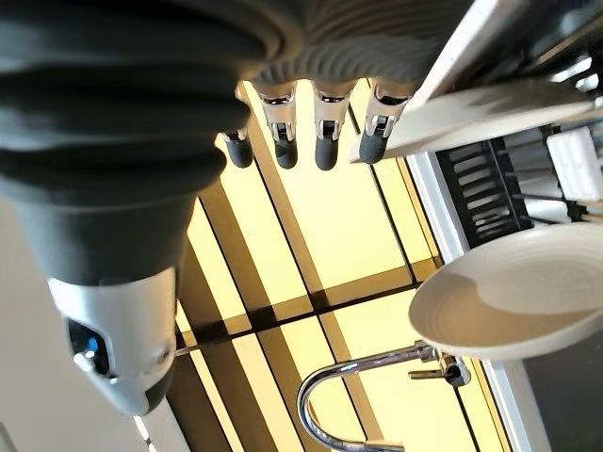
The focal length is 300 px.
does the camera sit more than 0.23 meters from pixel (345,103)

nope

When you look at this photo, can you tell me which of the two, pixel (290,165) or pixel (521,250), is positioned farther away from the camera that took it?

pixel (521,250)

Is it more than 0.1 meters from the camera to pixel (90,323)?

nope

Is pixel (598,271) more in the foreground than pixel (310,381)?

yep

